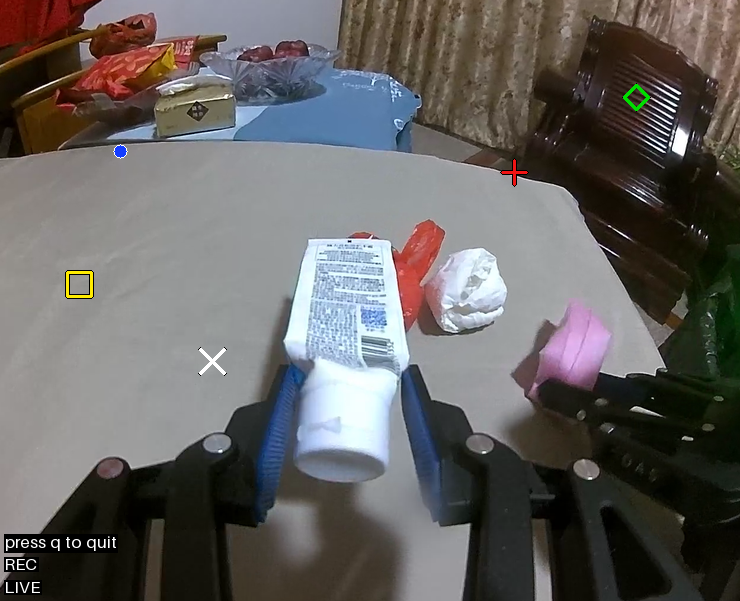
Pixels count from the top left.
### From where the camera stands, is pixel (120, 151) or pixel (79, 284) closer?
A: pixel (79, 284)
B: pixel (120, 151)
A

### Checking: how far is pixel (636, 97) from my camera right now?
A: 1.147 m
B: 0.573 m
A

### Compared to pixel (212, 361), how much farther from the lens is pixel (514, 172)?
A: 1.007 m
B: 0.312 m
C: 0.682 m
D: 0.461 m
A

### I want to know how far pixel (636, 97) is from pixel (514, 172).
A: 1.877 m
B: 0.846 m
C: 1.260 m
B

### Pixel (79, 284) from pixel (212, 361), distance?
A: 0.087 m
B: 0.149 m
B

